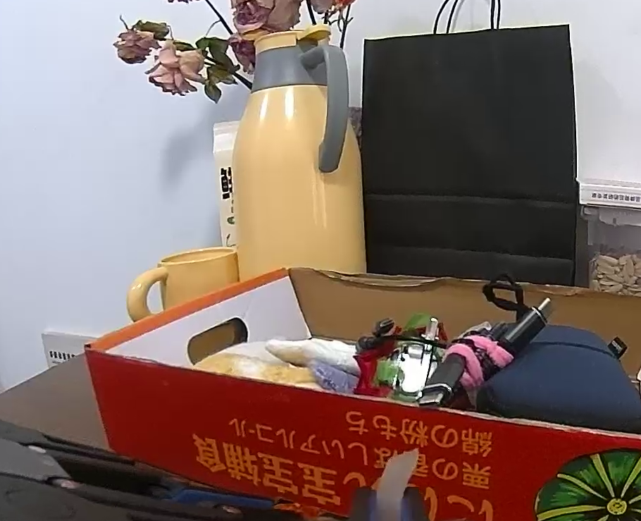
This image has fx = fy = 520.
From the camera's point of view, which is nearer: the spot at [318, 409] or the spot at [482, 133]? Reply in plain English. Of the spot at [482, 133] and the spot at [318, 409], the one nearer the lens is the spot at [318, 409].
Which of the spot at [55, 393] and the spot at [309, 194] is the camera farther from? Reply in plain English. In terms of distance to the camera, between the spot at [55, 393] and the spot at [309, 194] the larger belongs to the spot at [309, 194].
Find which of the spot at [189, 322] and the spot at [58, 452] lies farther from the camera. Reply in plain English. Between the spot at [58, 452] and the spot at [189, 322], the one that lies farther from the camera is the spot at [189, 322].
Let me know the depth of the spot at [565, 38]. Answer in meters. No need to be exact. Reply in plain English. The spot at [565, 38] appears at a camera distance of 0.48 m.
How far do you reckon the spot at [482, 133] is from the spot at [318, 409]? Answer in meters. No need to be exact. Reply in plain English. The vector from the spot at [482, 133] to the spot at [318, 409] has a length of 0.45 m.
